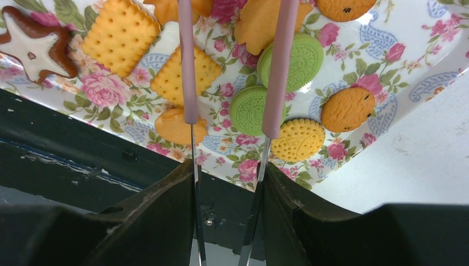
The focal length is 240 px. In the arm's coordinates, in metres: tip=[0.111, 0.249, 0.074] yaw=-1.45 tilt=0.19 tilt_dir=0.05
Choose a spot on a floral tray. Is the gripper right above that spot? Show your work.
Floral tray: pixel (396, 52)
Going straight down, the gripper lands at: (227, 112)
Gap right in the image ≈ 0.121 m
Gap up in the image ≈ 0.046 m
Image right, in the arm's axes = (cos(yaw), sin(yaw)) = (cos(-1.45), sin(-1.45)) = (0.121, -0.993)
Image up, in the arm's axes = (-sin(yaw), cos(yaw)) = (0.993, 0.121)
Move = gap right × image right + gap up × image up = 0.121 × (0.121, -0.993) + 0.046 × (0.993, 0.121) = (0.060, -0.115) m
Goal = tip + move = (0.111, 0.249) + (0.060, -0.115) = (0.171, 0.134) m
Distance to move = √(0.060² + (-0.115)²) = 0.130 m
Lined up (within 0.02 m)? 0.130 ≥ 0.02, so no
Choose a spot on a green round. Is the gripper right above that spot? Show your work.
Green round: pixel (248, 103)
Going straight down, the gripper lands at: (227, 112)
Gap right in the image ≈ 0.016 m
Gap up in the image ≈ 0.010 m
Image right, in the arm's axes = (cos(yaw), sin(yaw)) = (cos(-1.45), sin(-1.45)) = (0.121, -0.993)
Image up, in the arm's axes = (-sin(yaw), cos(yaw)) = (0.993, 0.121)
Move = gap right × image right + gap up × image up = 0.016 × (0.121, -0.993) + 0.010 × (0.993, 0.121) = (0.012, -0.015) m
Goal = tip + move = (0.111, 0.249) + (0.012, -0.015) = (0.123, 0.234) m
Distance to move = √(0.012² + (-0.015)²) = 0.019 m
Lined up (within 0.02 m)? 0.019 < 0.02, so yes
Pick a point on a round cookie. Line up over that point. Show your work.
Round cookie: pixel (347, 109)
Going straight down, the gripper lands at: (227, 112)
Gap right in the image ≈ 0.095 m
Gap up in the image ≈ 0.003 m
Image right, in the arm's axes = (cos(yaw), sin(yaw)) = (cos(-1.45), sin(-1.45)) = (0.121, -0.993)
Image up, in the arm's axes = (-sin(yaw), cos(yaw)) = (0.993, 0.121)
Move = gap right × image right + gap up × image up = 0.095 × (0.121, -0.993) + 0.003 × (0.993, 0.121) = (0.014, -0.094) m
Goal = tip + move = (0.111, 0.249) + (0.014, -0.094) = (0.125, 0.155) m
Distance to move = √(0.014² + (-0.094)²) = 0.095 m
Already lined up (within 0.02 m)? 0.095 ≥ 0.02, so no
